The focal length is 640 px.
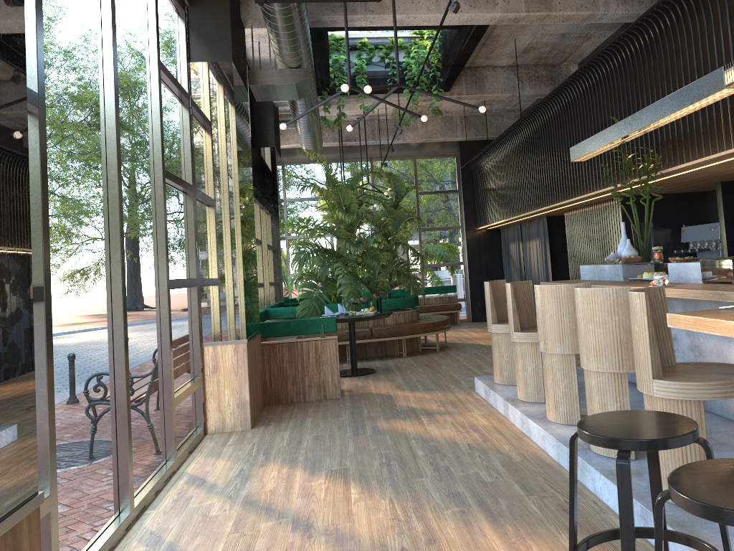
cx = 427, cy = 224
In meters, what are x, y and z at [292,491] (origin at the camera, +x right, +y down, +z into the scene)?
(-0.82, 1.63, 3.88)

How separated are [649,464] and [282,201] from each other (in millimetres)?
8618

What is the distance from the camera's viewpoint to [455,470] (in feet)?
13.3

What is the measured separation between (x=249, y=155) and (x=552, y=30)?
4694 millimetres

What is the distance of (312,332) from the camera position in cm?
669

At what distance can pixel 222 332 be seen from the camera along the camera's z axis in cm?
557

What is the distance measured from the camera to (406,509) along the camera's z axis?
3457 mm

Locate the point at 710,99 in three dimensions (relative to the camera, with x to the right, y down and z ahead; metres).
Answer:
(1.94, -0.86, 4.37)

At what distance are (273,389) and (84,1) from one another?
4274 millimetres

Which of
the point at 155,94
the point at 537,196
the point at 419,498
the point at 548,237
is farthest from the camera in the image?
the point at 548,237

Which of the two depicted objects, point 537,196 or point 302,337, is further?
point 537,196

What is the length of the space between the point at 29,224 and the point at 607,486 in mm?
2893

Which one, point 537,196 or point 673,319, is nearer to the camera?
point 673,319

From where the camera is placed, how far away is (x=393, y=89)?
18.0 ft

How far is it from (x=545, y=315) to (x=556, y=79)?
6.77 meters

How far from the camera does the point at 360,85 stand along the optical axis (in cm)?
938

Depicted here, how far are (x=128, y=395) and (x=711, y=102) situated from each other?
13.8 feet

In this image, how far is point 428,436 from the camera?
4907mm

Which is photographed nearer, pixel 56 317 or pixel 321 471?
pixel 56 317

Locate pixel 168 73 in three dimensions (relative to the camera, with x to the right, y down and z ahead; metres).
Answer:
(-2.01, -1.17, 4.93)

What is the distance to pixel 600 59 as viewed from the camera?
23.5 feet

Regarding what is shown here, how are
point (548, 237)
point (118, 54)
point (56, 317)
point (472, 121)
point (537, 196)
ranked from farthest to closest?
1. point (472, 121)
2. point (548, 237)
3. point (537, 196)
4. point (118, 54)
5. point (56, 317)

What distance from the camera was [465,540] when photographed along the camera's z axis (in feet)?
9.91
